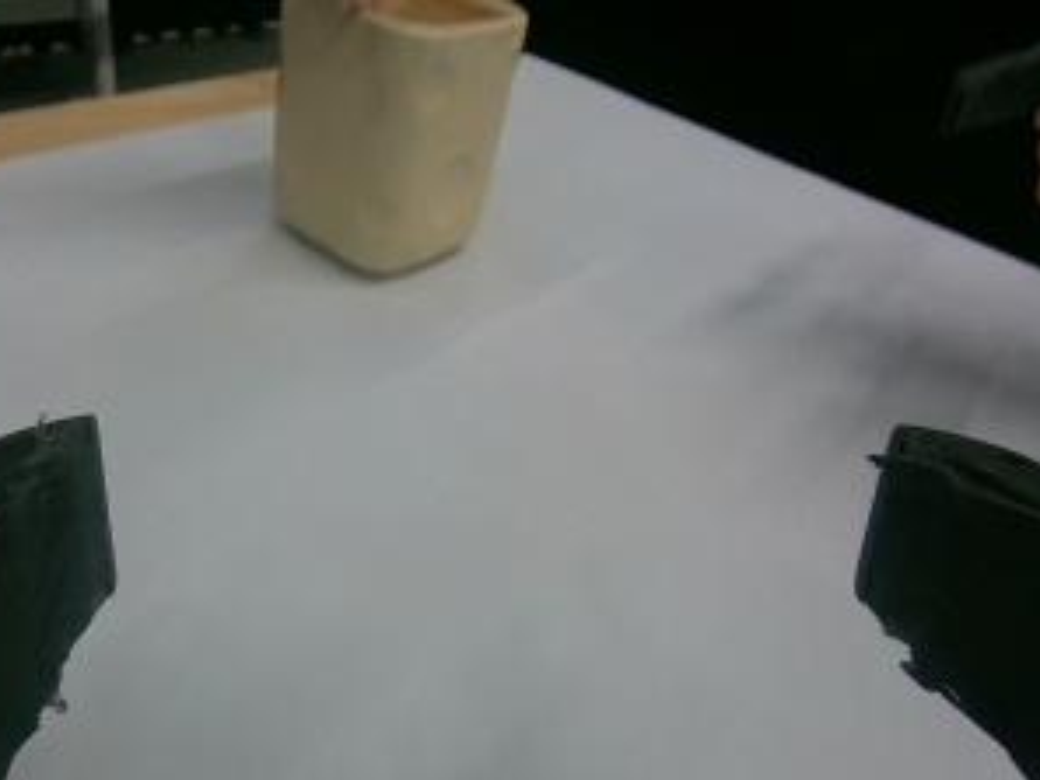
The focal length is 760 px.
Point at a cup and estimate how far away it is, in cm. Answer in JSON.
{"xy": [393, 134], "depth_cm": 29.8}
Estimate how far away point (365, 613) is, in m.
0.218
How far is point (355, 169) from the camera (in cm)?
31.4
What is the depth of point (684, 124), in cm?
58.7
